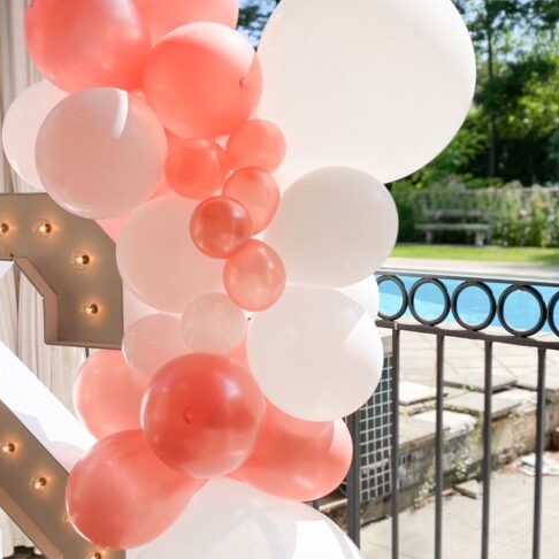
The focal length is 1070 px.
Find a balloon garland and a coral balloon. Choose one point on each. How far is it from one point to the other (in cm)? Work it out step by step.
Balloon garland: at (239, 327), depth ~ 237.7 cm
Coral balloon: at (124, 492), depth ~ 232.4 cm
Gap in the image plane ~ 44.0 cm
Depth gap = 237.7 - 232.4 = 5.3 cm
Distance = sqrt(gap in the image plane**2 + depth gap**2) = sqrt(44.0**2 + 5.3**2) = 44.3 cm
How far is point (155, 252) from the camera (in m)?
2.39
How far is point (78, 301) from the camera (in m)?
2.84
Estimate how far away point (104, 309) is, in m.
2.81
